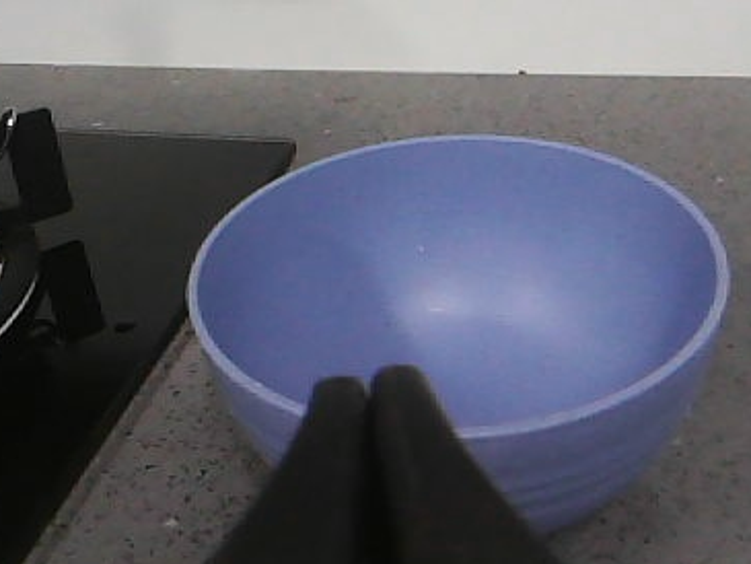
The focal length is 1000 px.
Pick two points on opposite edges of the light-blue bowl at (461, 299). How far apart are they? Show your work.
True size ≈ 14.3 cm
Opposite edges: (203, 247), (703, 376)
Apparent size = √((703 - 203)² + (376 - 247)²) = 516 px
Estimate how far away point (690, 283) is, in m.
0.293
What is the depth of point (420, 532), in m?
0.080
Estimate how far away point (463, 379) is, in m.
0.329
